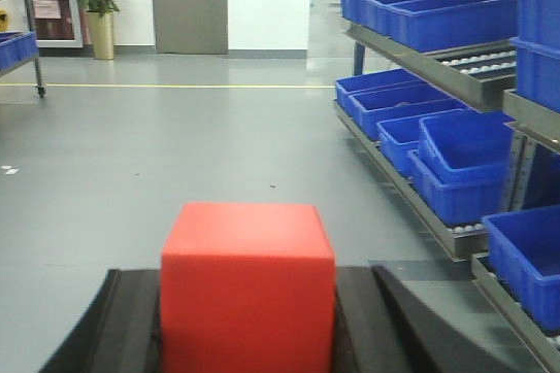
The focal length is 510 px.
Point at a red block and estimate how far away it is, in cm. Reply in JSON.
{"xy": [249, 269], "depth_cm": 9.4}
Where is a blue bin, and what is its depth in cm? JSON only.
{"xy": [530, 242], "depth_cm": 154.3}
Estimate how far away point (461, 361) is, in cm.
7.8
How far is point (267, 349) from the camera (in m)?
0.100
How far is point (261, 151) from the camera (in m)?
2.996
